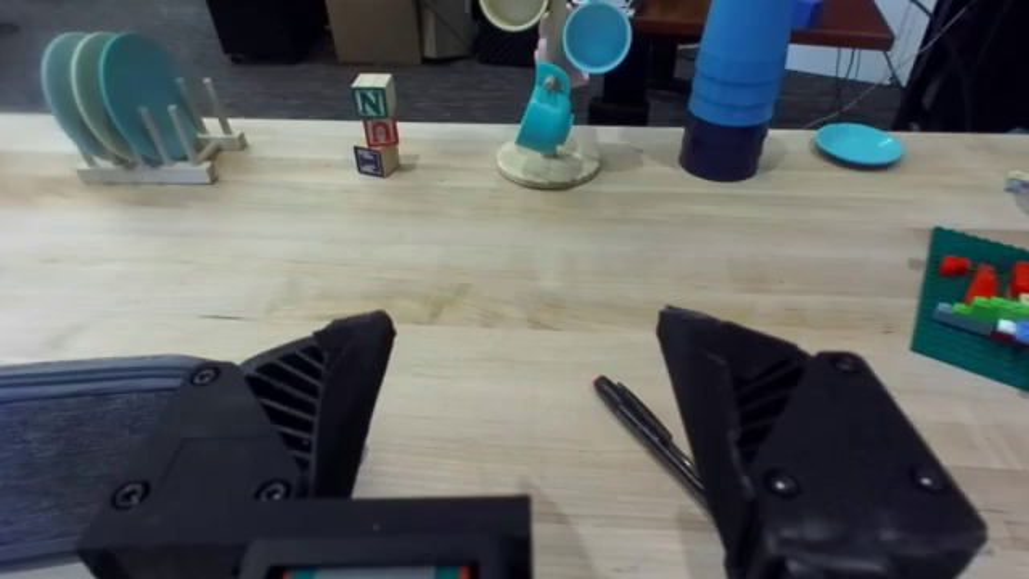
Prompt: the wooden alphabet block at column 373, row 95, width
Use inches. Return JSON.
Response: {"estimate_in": 1.5}

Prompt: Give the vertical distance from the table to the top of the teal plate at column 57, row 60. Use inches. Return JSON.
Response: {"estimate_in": 4.8}

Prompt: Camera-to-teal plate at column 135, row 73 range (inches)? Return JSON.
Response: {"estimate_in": 20.4}

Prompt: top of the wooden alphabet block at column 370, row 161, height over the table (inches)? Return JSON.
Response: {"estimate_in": 1.0}

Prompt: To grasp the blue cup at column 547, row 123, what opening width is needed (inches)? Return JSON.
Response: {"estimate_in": 1.5}

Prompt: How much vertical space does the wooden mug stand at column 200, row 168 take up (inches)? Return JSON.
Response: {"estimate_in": 0.7}

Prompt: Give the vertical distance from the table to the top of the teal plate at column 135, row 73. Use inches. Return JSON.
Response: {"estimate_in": 4.4}

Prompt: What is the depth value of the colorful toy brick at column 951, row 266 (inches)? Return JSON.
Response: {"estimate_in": 16.8}

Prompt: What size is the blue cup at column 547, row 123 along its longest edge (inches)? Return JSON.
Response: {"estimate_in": 2.8}

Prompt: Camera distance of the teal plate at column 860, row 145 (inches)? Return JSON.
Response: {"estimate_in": 22.7}

